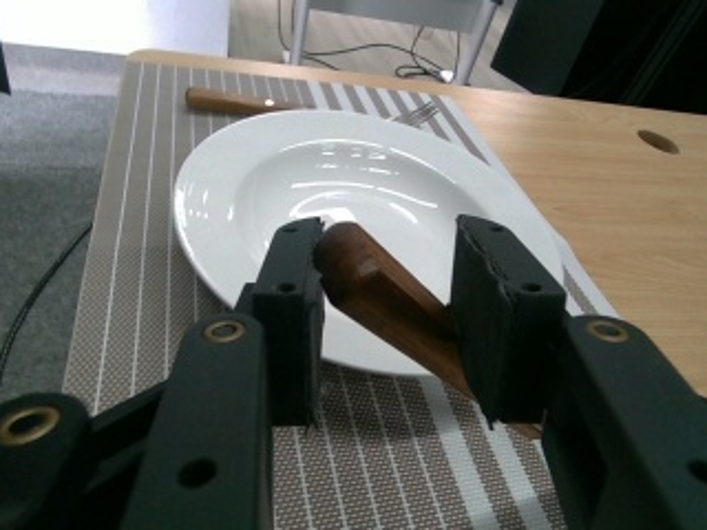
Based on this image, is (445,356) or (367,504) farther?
(367,504)

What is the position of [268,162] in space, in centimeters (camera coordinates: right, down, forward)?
(-5.0, -6.1, 28.5)

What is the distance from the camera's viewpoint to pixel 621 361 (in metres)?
0.067

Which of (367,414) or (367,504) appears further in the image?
(367,414)

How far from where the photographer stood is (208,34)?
1.646 meters

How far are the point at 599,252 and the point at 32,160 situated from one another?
1.408 m

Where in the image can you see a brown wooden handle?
(376, 290)

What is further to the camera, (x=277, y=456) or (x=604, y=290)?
(x=604, y=290)

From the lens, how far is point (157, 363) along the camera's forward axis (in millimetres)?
209

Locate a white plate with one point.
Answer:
[354, 184]

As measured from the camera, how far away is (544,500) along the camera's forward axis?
20.1cm

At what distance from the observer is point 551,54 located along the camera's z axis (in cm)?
191.0

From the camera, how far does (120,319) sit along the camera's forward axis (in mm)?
220

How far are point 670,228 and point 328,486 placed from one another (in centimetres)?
36.7

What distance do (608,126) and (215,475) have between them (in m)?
0.593

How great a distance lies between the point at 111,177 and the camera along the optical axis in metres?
0.288

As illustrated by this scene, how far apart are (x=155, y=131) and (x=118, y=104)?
4.2 cm

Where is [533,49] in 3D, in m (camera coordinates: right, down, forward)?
(0.753, -0.901, 1.989)

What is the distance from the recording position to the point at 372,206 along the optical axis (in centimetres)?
31.2
